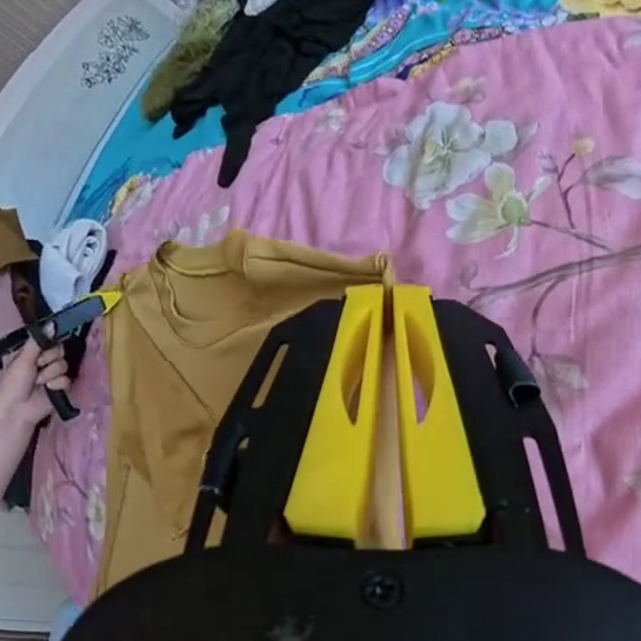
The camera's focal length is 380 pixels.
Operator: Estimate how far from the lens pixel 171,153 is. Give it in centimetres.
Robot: Approximately 83.3 centimetres.
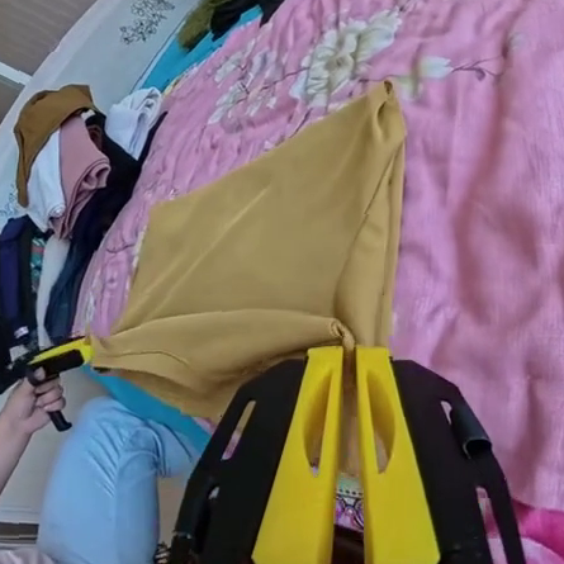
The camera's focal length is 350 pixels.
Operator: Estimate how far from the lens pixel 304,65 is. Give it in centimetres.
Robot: Approximately 48.6 centimetres.
